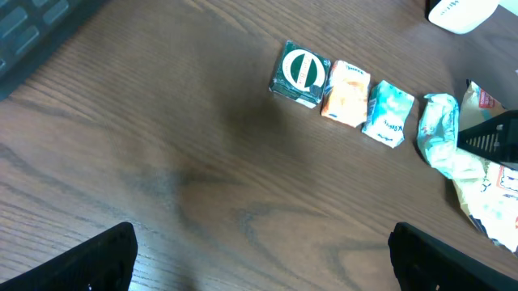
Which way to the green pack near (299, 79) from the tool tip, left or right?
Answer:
right
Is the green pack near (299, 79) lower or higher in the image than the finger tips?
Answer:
higher
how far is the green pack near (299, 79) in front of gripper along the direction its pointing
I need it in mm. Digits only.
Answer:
241
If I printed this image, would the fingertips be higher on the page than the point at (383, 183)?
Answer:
no
